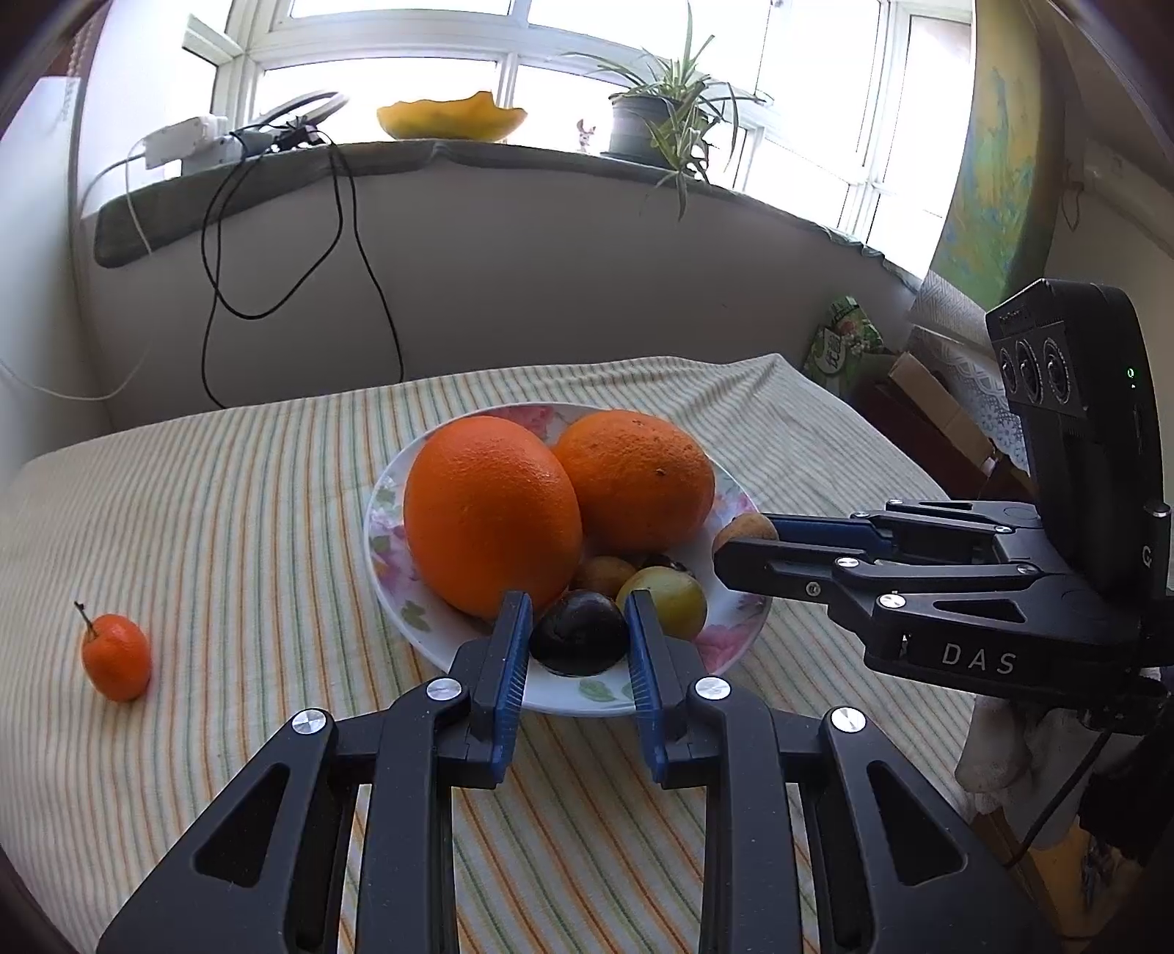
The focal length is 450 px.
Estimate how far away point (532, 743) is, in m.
0.138
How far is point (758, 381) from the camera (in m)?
0.399
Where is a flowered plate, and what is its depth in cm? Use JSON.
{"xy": [434, 627], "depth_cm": 14.3}
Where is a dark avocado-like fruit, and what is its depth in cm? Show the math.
Position in the image: (580, 637)
Edge pixels: (549, 669), (615, 604)
Apparent span = √((615 − 549)² + (669 − 604)²) = 93 px
Actual span ≈ 2.3 cm
Distance from the camera = focal length × actual span / apparent span = 450 × 2.3 / 93 = 11.1 cm
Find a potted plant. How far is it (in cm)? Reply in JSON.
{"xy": [662, 117], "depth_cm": 38.6}
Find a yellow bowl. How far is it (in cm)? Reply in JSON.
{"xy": [475, 117], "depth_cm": 36.1}
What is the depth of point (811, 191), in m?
1.339
